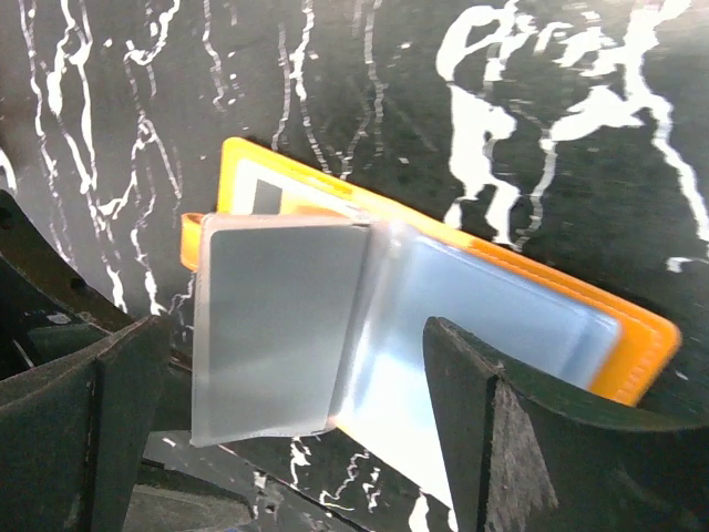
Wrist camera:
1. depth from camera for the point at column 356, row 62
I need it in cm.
From where the picture was taken, the point at column 356, row 62 is about 15.3 centimeters away.
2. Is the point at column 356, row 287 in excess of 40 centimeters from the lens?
nope
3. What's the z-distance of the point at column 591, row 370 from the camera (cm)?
The point at column 591, row 370 is at a depth of 14.0 centimeters.
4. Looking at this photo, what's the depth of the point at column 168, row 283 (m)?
From the viewpoint of this photo, the point at column 168, row 283 is 0.240 meters away.
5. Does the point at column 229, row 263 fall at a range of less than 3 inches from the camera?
nope
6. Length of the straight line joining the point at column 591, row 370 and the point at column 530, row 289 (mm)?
The 3D distance between the point at column 591, row 370 and the point at column 530, row 289 comes to 28 millimeters.
